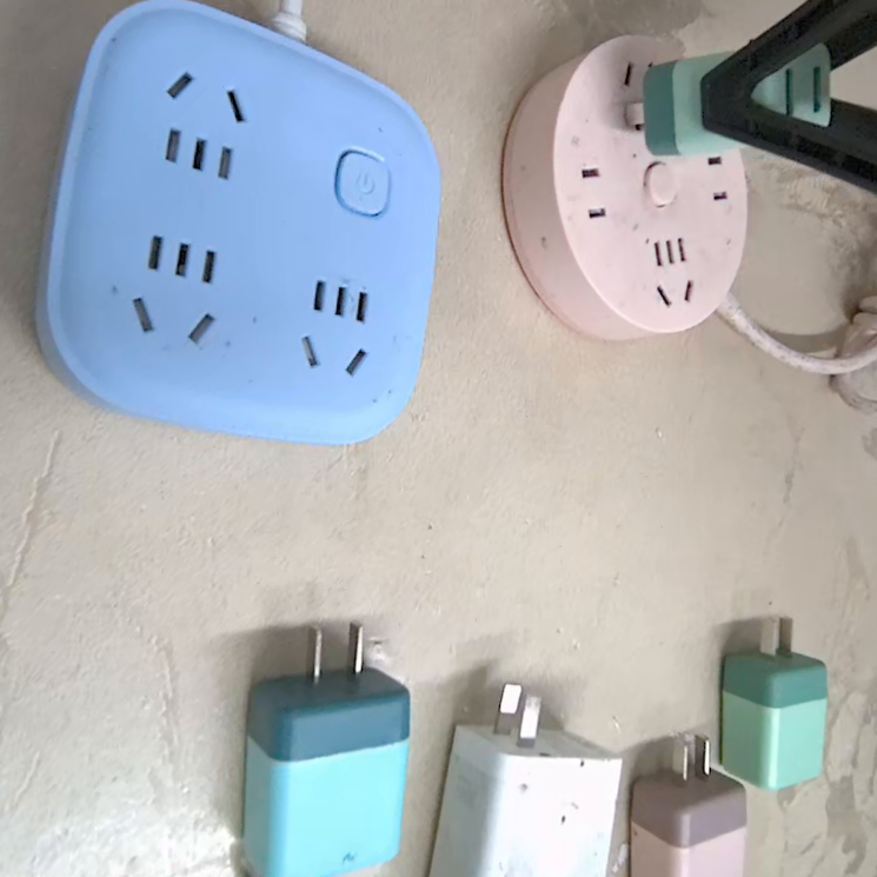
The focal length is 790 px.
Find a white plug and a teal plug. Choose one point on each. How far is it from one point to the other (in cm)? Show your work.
White plug: pixel (529, 808), depth ≈ 24.4 cm
Teal plug: pixel (324, 773), depth ≈ 21.3 cm
Difference in the image plane ≈ 6.2 cm
Depth difference = 24.4 - 21.3 = 3.1 cm
Total distance = √(difference in the image plane² + depth difference²) = √(6.2² + 3.1²) = 6.9 cm
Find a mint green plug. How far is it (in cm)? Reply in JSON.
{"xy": [795, 92], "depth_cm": 22.8}
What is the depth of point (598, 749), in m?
0.270
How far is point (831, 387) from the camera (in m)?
0.380
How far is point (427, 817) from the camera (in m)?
0.259
